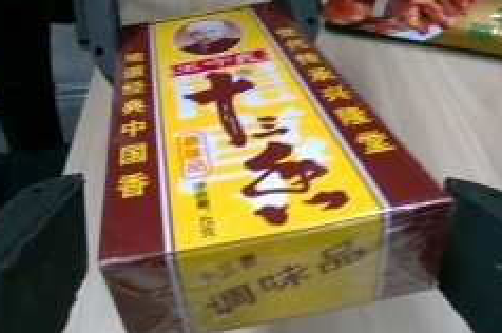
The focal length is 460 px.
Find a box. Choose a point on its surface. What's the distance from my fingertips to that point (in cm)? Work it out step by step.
Where the fingertips would meet: pixel (250, 193), depth ≈ 11.2 cm
Box: pixel (279, 211), depth ≈ 8.2 cm
Forward = object depth − fingertip depth = 8.2 − 11.2 = -3.0 cm
Right of the fingertips ≈ 0.3 cm
Down from the fingertips ≈ 0.2 cm
Distance = √(forward² + right² + down²) = √((-3.0)² + 0.3² + 0.2²) = 3.0 cm
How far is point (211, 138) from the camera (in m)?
0.10
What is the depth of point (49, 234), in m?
0.08
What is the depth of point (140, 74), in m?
0.13
